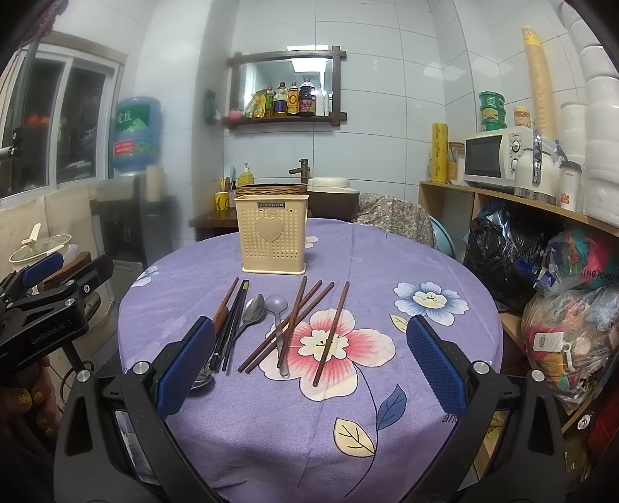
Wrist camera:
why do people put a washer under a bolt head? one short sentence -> It spreads the clamping load and protects the surface underneath.
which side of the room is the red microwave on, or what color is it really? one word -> White
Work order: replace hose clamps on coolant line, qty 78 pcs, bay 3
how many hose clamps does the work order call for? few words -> 78 pcs
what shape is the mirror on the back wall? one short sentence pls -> The mirror is rectangular.
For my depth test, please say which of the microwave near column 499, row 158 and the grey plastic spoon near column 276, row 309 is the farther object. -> The microwave
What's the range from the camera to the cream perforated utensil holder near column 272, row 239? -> 18.0 inches
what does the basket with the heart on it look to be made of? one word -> Plastic
